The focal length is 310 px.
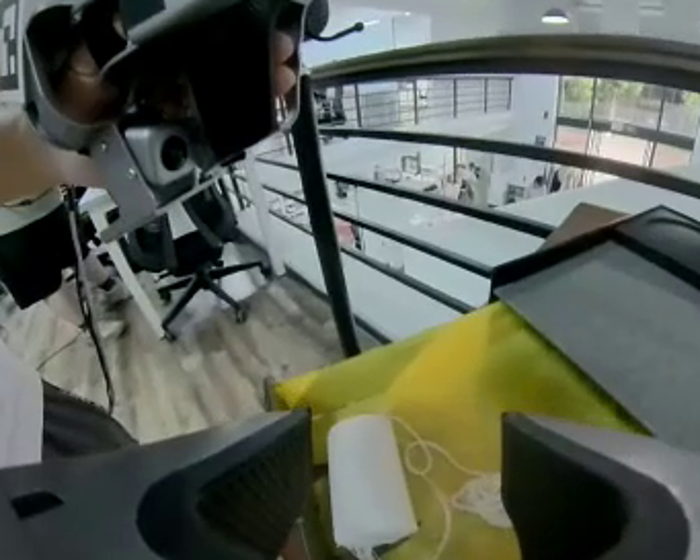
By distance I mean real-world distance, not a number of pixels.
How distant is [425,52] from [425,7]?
6.931m

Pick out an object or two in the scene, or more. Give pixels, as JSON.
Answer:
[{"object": "white roll", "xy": [366, 483]}, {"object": "thin cord", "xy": [477, 497]}, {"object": "yellow sheet", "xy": [442, 386]}, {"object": "dark box", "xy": [668, 339]}]

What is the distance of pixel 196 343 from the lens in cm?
148.4

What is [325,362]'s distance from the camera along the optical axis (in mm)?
1308

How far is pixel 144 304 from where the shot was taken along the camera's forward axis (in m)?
1.432

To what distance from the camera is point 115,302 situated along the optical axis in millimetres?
1781

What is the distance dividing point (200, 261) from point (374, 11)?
6977mm

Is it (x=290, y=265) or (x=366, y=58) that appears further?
(x=290, y=265)

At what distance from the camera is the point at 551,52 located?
399 millimetres

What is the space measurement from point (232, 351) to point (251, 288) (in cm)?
49.2

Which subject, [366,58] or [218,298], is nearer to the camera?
[366,58]

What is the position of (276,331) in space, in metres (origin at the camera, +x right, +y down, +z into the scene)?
(-0.359, 0.249, 1.501)

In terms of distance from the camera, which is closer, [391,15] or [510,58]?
[510,58]

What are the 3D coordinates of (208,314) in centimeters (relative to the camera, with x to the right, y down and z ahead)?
(-77.9, 19.4, 166.2)

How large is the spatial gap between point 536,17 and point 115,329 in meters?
8.135

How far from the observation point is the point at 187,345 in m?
1.481

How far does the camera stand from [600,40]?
0.331 m

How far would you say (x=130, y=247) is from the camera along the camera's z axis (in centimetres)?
129.5
